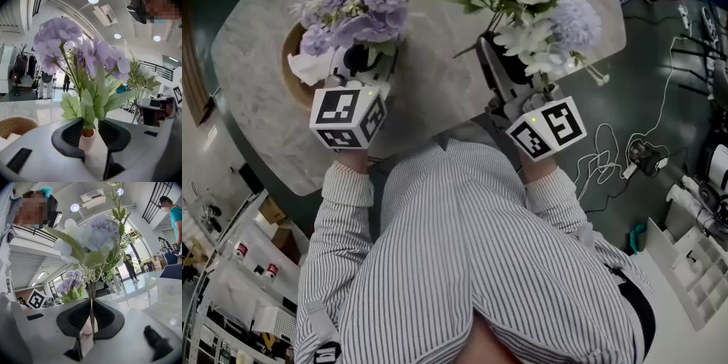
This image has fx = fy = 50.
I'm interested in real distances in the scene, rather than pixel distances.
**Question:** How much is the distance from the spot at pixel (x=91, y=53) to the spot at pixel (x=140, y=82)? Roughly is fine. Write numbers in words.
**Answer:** Eighteen centimetres.

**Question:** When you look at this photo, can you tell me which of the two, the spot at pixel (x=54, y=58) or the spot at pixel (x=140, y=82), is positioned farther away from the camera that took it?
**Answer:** The spot at pixel (x=140, y=82).

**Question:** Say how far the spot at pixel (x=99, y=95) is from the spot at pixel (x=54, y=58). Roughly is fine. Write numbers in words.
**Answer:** Eleven centimetres.

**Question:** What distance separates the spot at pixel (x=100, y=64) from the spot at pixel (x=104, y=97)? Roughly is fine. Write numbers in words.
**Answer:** Five centimetres.

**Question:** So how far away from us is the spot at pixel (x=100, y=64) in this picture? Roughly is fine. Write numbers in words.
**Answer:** Seven centimetres.

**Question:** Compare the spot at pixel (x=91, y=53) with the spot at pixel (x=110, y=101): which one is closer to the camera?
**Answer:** The spot at pixel (x=91, y=53).

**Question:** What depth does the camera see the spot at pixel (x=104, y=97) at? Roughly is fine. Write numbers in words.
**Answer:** Eight centimetres.

